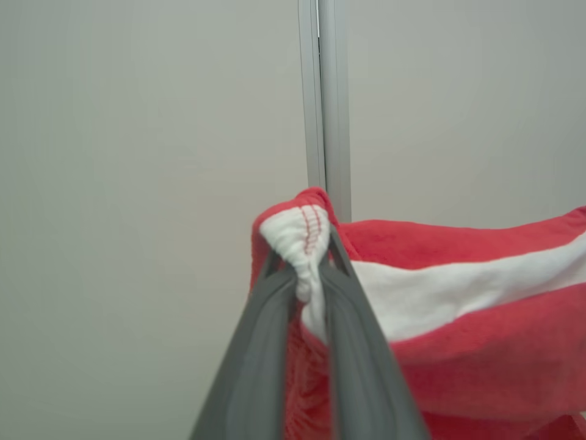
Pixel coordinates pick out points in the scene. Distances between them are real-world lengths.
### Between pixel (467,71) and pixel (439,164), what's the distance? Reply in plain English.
It comes to 16.7 centimetres.

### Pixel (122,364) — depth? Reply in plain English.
Pixel (122,364) sits about 37.7 centimetres away.

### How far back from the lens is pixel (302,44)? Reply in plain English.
The camera is 39.1 centimetres from pixel (302,44).

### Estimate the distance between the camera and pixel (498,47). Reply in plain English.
That's 49.3 centimetres.

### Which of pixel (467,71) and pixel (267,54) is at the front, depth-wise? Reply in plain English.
Looks like pixel (267,54).

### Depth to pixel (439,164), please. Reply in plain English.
About 48.6 centimetres from the camera.

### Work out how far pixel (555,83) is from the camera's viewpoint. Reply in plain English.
55.1 centimetres or so.

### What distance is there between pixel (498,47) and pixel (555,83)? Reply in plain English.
roughly 17.8 centimetres

